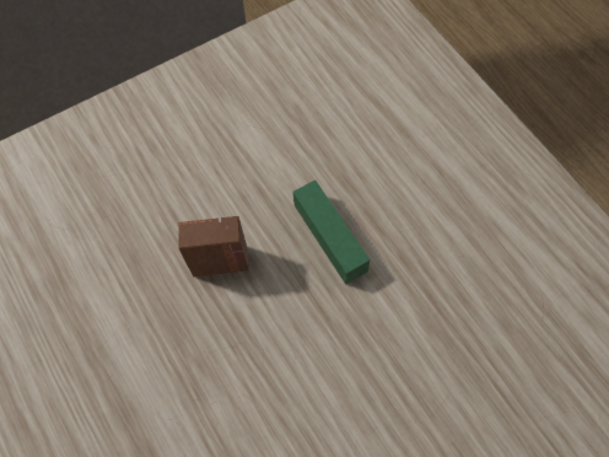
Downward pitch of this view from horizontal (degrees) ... 66°
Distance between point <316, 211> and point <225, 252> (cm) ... 7 cm
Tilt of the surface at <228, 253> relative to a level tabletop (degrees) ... 90°
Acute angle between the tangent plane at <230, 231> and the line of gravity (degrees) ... 90°
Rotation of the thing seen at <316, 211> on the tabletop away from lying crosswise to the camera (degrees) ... 60°
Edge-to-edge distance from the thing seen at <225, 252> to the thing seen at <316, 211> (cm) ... 4 cm
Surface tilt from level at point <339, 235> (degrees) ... 0°
